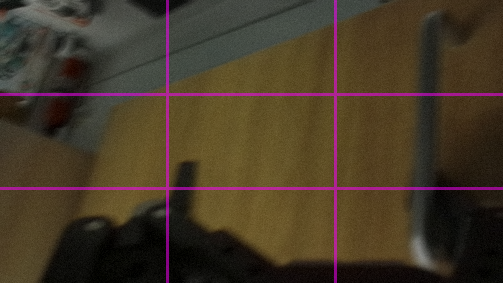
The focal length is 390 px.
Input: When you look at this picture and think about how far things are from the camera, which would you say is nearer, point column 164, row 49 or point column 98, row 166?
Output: The closer one is point column 98, row 166.
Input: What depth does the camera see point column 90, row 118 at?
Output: 60.6 inches.
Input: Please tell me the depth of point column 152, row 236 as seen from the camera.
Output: The camera is 4.3 inches from point column 152, row 236.
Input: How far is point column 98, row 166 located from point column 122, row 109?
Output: approx 2.9 inches
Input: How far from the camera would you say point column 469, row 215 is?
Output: That's 5.0 inches.
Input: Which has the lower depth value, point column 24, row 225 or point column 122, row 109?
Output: It's point column 24, row 225.
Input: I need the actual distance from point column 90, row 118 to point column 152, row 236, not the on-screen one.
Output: Roughly 61.8 inches in a straight line.
